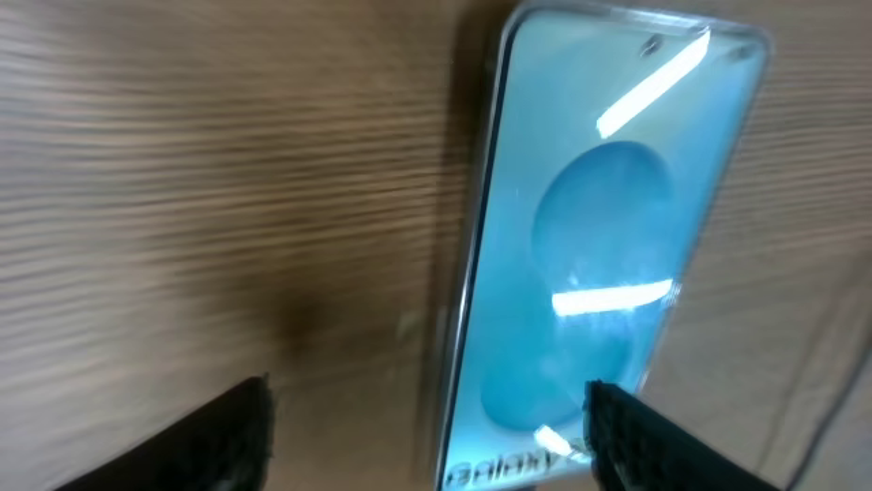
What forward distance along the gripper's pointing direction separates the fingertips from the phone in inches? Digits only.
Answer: 1.2
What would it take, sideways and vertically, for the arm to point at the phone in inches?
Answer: 1.6 right; 2.4 up
